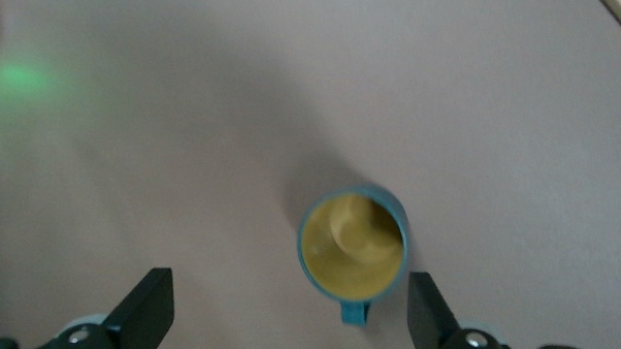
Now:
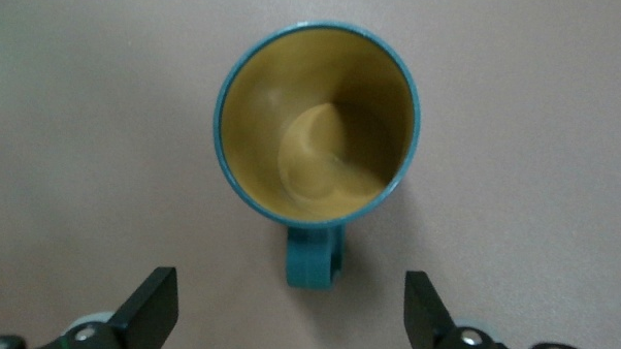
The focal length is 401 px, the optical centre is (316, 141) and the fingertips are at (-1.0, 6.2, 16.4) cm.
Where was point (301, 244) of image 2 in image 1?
[348, 309]
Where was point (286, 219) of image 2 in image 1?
[339, 297]
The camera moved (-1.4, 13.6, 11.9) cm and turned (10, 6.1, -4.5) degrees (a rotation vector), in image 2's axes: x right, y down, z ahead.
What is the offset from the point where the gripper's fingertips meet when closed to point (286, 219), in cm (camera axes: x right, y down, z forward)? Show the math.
Match in image 1: (339, 297)
Lens distortion: small
With the camera's turn undone = (339, 297) rotated by (-10, -6.1, 4.5) degrees = (280, 384)
Disparity in y = 384 - 219 = 165 px
Pixels from centre = 384 - 141 = 243 px
Depth = (focal length * move down - pixels from centre * move ahead) / disparity = (401 * 13.6 - 243 * 11.9) / 165 = (5453.6 - 2891.7) / 165 = 2561.9 / 165 = 15.5 cm
Right of the camera = (x - centre x) * depth / focal length = (286 - 316) * 15.5 / 401 = -1.2 cm
Down from the camera = (y - centre y) * depth / focal length = (219 - 141) * 15.5 / 401 = 3.0 cm
From the fingertips = (right, down, depth) - fingertips = (-1.2, 3.0, 15.5) - (-1.0, 6.2, 16.4) = (-0.2, -3.2, -0.9) cm
Would closing now pinch that exact spot? no
